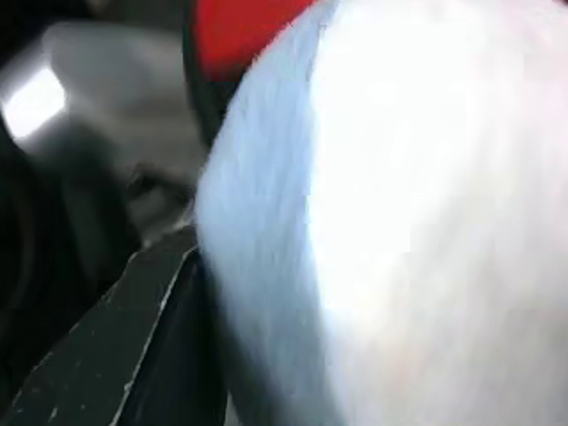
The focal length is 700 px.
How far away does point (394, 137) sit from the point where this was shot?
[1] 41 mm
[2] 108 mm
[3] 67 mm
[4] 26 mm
[3] 67 mm
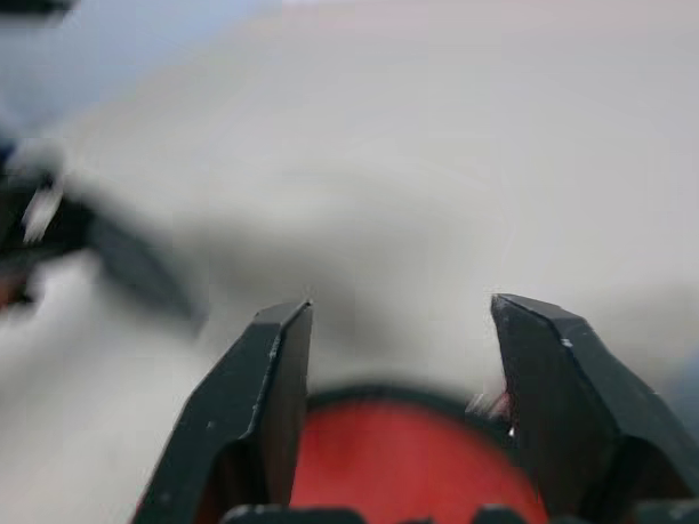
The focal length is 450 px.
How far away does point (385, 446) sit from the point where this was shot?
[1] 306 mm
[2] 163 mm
[2] 163 mm
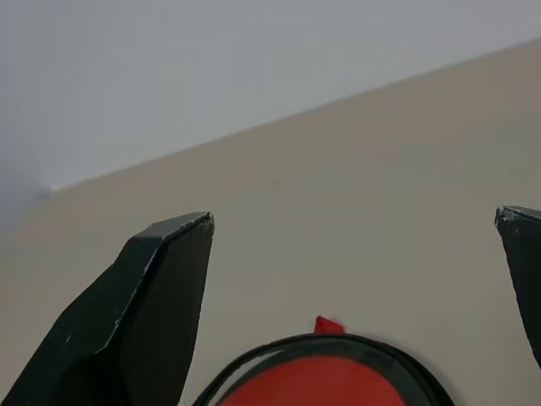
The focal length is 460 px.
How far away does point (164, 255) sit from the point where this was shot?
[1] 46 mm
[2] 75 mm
[2] 75 mm
